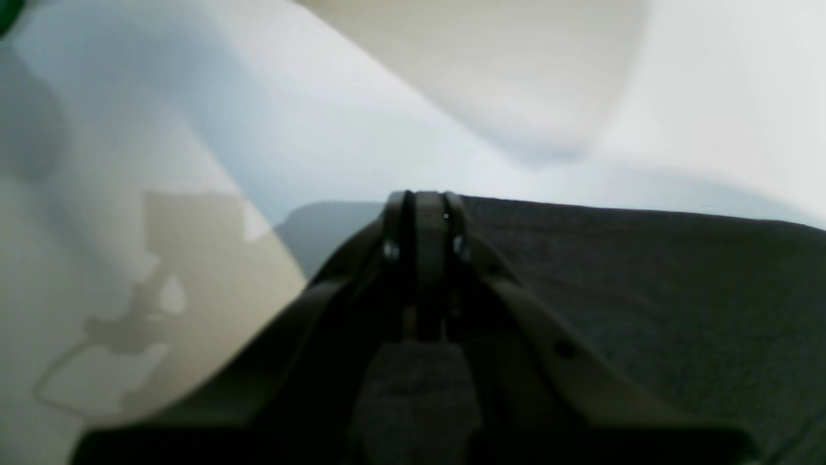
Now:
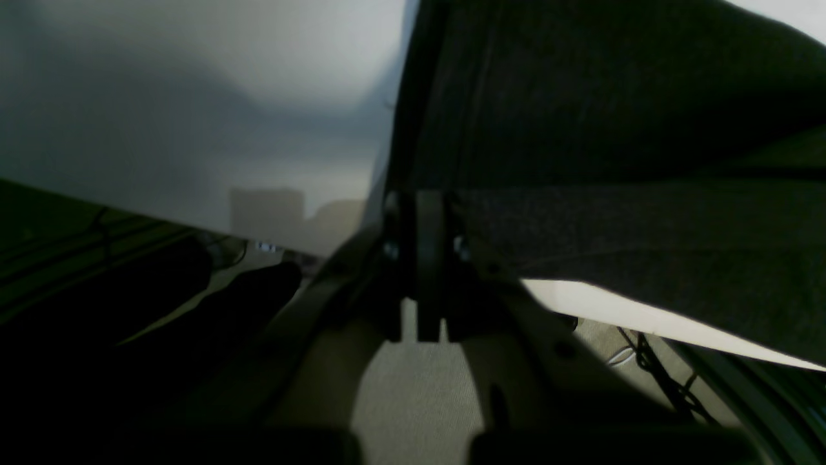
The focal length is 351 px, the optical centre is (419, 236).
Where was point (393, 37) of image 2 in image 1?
out of view
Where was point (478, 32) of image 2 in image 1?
out of view
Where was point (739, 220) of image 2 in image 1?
out of view
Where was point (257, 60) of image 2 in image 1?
out of view
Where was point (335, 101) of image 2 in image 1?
out of view
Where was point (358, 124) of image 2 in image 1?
out of view
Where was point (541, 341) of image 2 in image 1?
on the gripper
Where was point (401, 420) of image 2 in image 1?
out of view
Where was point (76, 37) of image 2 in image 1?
out of view
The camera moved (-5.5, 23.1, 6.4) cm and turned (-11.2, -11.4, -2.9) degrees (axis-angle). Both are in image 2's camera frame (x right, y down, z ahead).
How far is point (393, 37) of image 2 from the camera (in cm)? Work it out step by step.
Match in image 1: out of view, so can't triangulate
Depth by eye ≈ 19.0 cm
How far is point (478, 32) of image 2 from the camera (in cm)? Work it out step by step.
Match in image 1: out of view, so can't triangulate
Depth by eye ≈ 18.0 cm
